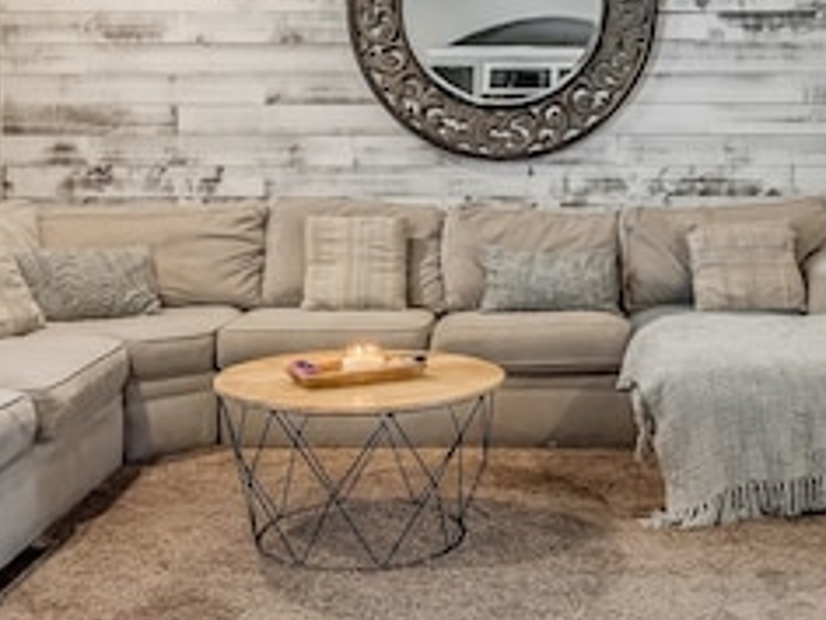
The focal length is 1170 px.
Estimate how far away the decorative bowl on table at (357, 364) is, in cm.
307.8
